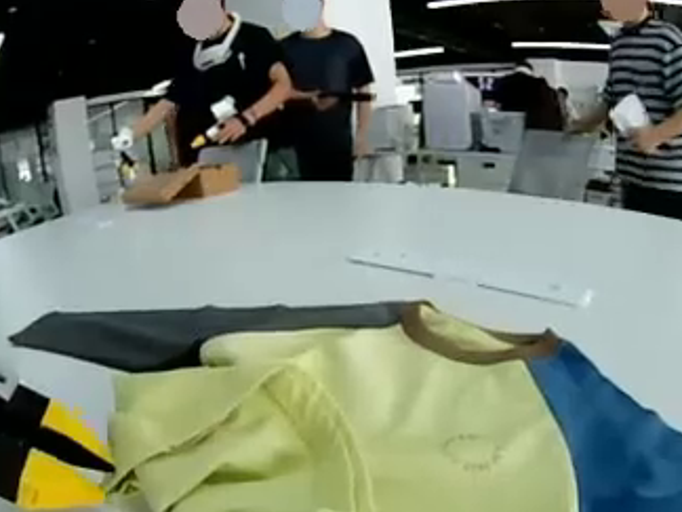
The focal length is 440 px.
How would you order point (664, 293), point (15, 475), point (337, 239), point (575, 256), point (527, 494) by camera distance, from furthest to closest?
point (337, 239) > point (575, 256) > point (664, 293) > point (527, 494) > point (15, 475)

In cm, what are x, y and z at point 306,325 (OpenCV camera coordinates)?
(-3.1, 6.2, 39.4)

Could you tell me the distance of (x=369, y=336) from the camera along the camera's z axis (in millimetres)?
342

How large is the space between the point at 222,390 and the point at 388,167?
9.797 ft

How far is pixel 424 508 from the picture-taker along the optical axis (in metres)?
0.184

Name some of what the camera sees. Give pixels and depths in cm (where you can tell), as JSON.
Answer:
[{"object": "striped shirt", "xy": [657, 91]}, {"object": "brown collar", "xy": [478, 336], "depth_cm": 34.1}]

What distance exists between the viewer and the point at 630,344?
31.9 centimetres

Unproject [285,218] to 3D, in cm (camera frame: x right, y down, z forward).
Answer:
(-10.9, -7.6, 87.7)

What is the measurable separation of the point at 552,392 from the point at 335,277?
1.013 ft

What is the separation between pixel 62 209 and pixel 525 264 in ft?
19.980

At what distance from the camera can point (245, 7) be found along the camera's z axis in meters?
3.157

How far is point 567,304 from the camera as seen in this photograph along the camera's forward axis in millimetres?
406

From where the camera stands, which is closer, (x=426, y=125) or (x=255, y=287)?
(x=255, y=287)

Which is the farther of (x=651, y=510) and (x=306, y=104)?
(x=306, y=104)

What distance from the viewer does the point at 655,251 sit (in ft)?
1.816

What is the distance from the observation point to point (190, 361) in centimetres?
34.5

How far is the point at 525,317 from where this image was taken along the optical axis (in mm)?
386

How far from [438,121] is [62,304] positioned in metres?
2.405
